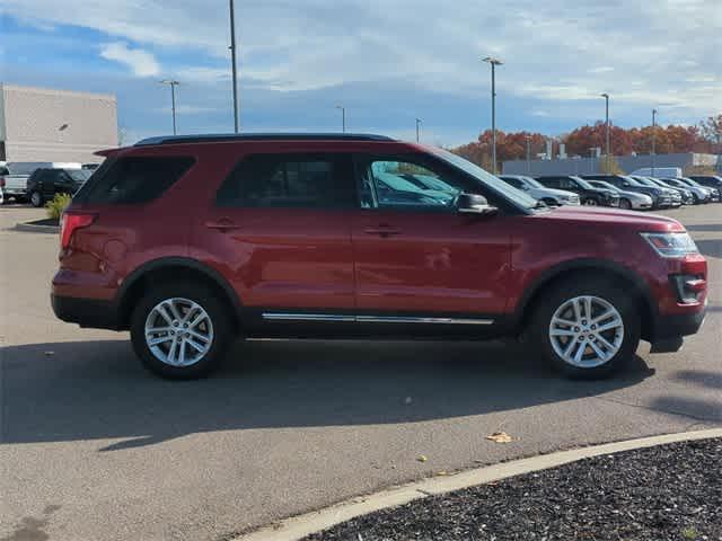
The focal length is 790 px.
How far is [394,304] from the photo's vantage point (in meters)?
6.14

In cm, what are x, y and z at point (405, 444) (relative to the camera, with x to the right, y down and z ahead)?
(27, 106, 485)

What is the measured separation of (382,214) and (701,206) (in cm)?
3905

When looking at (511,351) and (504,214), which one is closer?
(504,214)

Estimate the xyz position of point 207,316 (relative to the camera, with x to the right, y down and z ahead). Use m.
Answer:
(-1.23, 0.36, 6.32)

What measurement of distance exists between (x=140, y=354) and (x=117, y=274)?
26.3 inches

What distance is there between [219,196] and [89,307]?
4.59 ft

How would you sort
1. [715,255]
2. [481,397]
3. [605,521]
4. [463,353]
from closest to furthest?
[605,521], [481,397], [463,353], [715,255]

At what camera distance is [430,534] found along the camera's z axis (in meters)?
3.39

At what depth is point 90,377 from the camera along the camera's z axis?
261 inches

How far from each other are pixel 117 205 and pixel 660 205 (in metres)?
33.9

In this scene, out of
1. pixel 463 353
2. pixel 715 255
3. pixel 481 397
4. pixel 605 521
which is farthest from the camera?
pixel 715 255

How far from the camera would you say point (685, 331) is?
6.11m

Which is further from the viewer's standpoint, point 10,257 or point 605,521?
point 10,257

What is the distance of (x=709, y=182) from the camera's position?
1969 inches

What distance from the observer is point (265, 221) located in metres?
6.23

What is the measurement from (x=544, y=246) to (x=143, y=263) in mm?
3142

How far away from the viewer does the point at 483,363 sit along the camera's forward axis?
6895mm

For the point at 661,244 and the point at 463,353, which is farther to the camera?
the point at 463,353

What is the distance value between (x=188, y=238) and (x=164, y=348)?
92cm

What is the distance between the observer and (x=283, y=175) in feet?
20.9

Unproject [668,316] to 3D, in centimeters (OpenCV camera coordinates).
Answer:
(234, 35, 604)

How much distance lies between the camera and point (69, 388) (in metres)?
6.29
